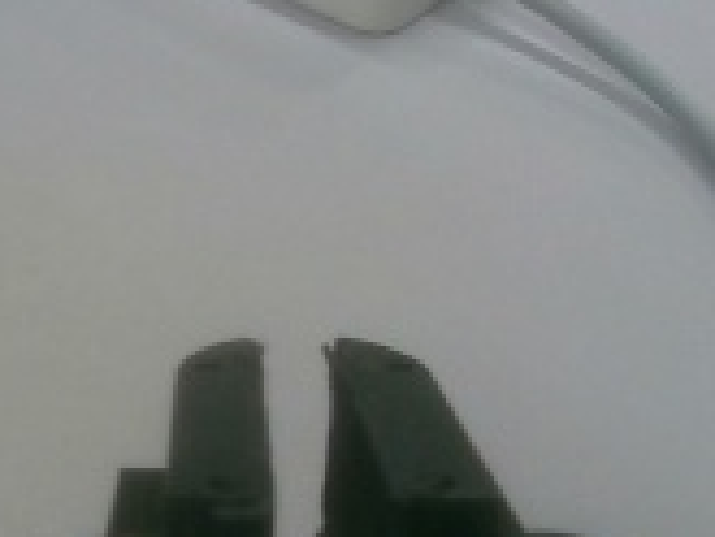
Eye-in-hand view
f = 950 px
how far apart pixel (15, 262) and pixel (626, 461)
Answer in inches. 5.8 in.
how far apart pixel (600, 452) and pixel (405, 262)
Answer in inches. 2.6 in.
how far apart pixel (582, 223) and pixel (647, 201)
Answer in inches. 0.8 in.
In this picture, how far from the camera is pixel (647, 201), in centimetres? 26.5 cm.
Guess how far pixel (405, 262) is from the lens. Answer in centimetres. 23.9 cm.
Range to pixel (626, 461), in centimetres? 20.5 cm.
